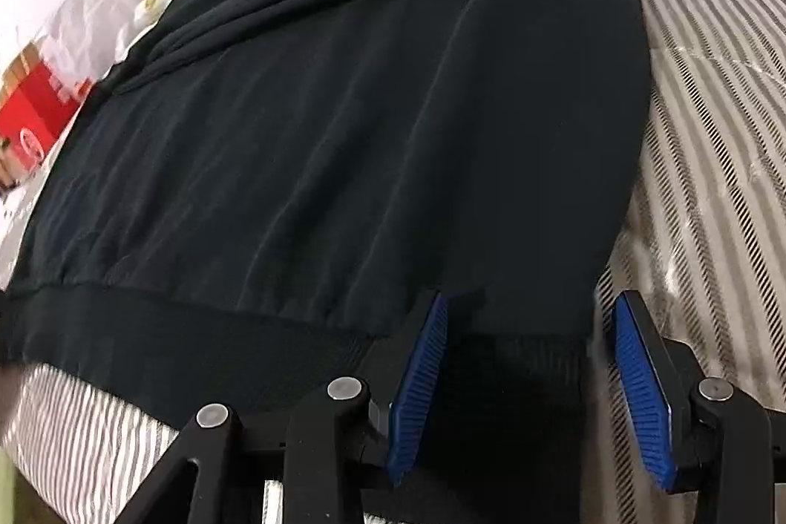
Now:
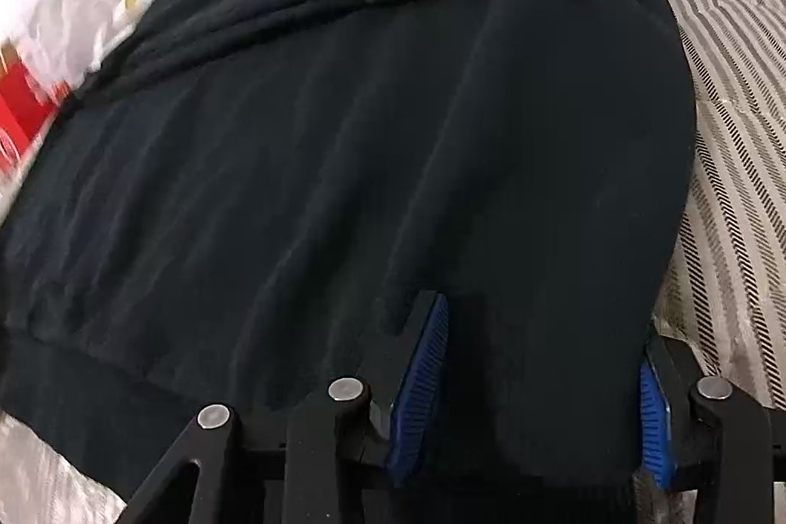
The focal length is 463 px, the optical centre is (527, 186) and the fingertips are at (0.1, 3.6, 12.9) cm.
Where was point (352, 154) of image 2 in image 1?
[351, 120]
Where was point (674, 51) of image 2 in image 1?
[636, 16]
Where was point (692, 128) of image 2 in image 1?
[650, 81]
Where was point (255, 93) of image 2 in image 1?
[268, 72]
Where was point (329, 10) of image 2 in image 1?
out of view
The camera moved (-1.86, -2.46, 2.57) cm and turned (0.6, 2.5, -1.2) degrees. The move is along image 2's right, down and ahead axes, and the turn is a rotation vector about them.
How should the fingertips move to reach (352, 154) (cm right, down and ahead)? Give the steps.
In image 1: (351, 120)
Lens distortion: too large to triangulate
Estimated depth ~ 16.9 cm
Right of the camera ~ -6.8 cm
Down from the camera ~ -1.2 cm
From the fingertips = (right, down, depth) - fingertips = (-6.8, -1.2, 16.9) - (0.1, 3.6, 12.9) = (-6.9, -4.8, 4.0) cm
Is that point where the fingertips would close? no
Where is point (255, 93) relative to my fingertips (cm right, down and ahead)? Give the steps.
In image 1: (268, 72)
Lens distortion: too large to triangulate
Estimated depth ~ 22.1 cm
Right of the camera ~ -15.1 cm
Down from the camera ~ -5.2 cm
From the fingertips = (right, down, depth) - fingertips = (-15.1, -5.2, 22.1) - (0.1, 3.6, 12.9) = (-15.2, -8.8, 9.2) cm
Is that point where the fingertips would close? no
